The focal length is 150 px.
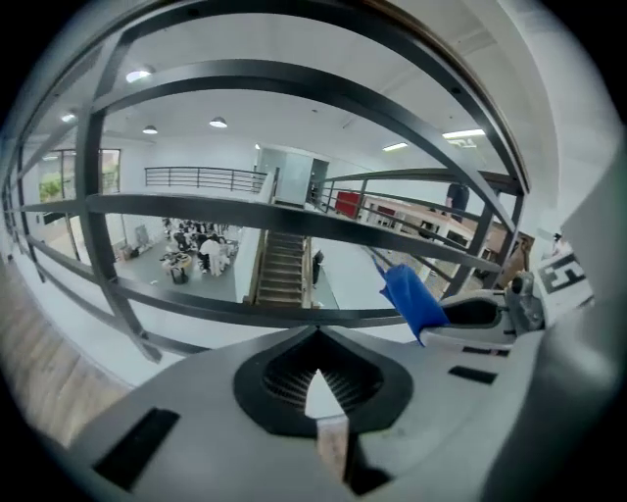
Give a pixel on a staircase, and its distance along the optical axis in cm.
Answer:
[282, 270], 424.2 cm

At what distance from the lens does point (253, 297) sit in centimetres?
340.2

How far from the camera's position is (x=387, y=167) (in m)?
5.567

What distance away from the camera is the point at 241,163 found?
5.074 m

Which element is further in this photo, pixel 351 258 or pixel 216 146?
pixel 216 146

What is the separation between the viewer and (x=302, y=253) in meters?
4.701

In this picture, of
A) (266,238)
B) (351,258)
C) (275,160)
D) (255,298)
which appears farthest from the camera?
(275,160)

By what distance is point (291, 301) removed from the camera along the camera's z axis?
3852mm

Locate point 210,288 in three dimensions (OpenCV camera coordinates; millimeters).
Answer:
(-3407, 1199, 4090)

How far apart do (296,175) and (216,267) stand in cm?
553.1

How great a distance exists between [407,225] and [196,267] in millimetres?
6514

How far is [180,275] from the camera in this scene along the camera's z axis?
3.862 meters

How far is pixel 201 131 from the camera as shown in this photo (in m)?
3.894

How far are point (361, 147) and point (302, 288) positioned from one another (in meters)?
5.846

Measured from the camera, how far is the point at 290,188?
279.09 inches

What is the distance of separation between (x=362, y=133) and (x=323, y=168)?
8.970ft

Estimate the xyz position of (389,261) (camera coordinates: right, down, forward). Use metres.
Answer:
(0.630, 0.084, 1.195)

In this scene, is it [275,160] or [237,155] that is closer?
[237,155]
